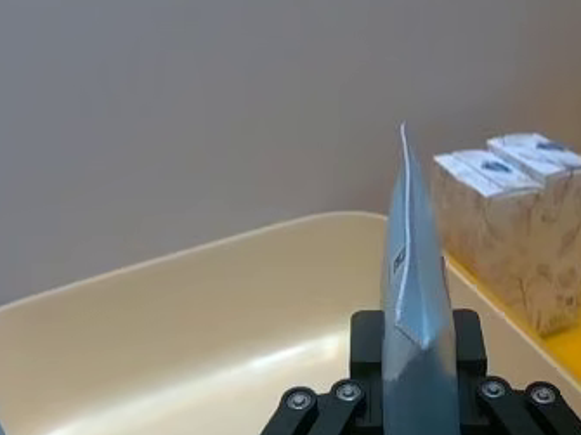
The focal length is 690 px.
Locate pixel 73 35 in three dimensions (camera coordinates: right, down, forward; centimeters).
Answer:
(-9.8, -8.3, 32.7)

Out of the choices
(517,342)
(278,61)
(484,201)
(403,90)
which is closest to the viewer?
(517,342)

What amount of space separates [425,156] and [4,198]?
8.79 inches

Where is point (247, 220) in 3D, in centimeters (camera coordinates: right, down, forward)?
(-2.3, 0.2, 38.5)

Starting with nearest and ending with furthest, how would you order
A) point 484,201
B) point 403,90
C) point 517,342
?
1. point 517,342
2. point 484,201
3. point 403,90

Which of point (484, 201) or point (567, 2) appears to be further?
point (567, 2)

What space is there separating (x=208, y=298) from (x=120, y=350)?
53 mm

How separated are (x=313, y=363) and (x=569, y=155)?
182 millimetres

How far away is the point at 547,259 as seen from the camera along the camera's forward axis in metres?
0.342

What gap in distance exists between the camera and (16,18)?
318 mm

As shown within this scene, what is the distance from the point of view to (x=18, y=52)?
0.324 m

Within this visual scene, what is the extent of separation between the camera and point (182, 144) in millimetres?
360

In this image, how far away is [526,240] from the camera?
0.331 meters

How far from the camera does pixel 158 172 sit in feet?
1.189

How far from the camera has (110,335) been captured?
37.8cm

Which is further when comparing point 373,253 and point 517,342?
point 373,253

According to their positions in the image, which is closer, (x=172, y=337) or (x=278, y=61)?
(x=278, y=61)

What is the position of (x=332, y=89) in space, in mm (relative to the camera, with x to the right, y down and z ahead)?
(23, -69, 368)

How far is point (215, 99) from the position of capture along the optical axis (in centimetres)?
35.5

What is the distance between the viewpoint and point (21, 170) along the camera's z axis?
0.346 m

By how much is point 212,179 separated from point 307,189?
0.176 feet

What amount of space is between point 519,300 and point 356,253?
0.307 feet

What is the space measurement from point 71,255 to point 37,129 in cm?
6.8
